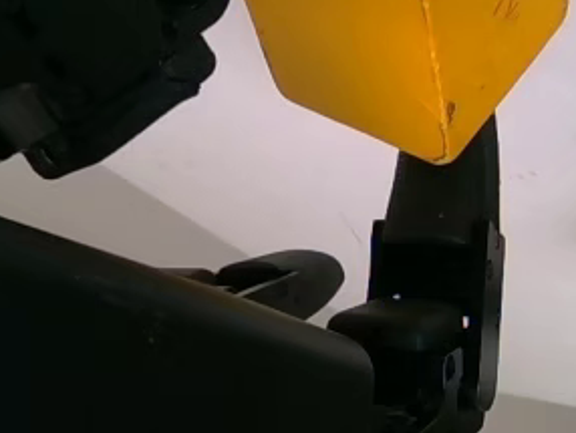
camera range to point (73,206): 72.8 centimeters.
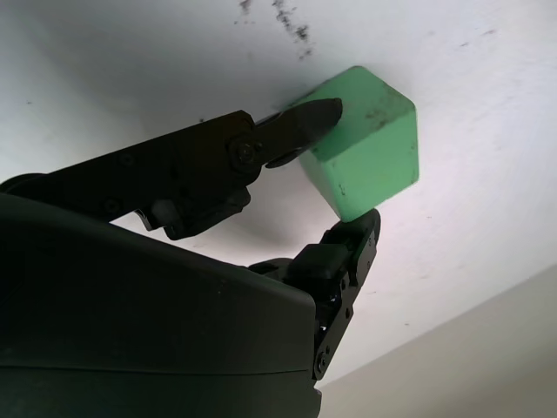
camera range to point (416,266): 38.7 centimeters.
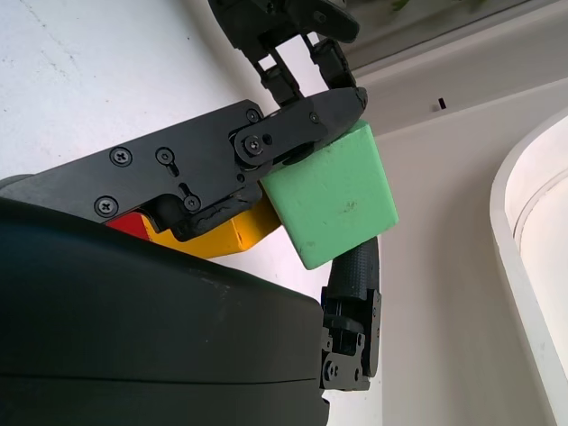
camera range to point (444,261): 78.4 centimeters.
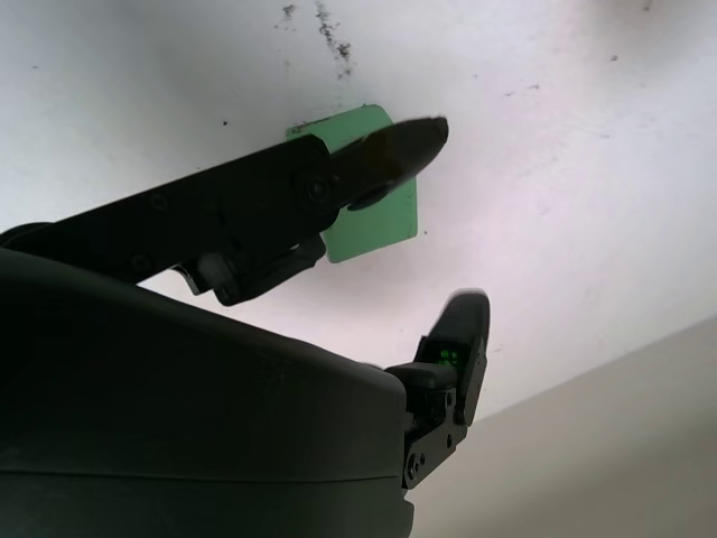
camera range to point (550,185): 31.2 centimeters.
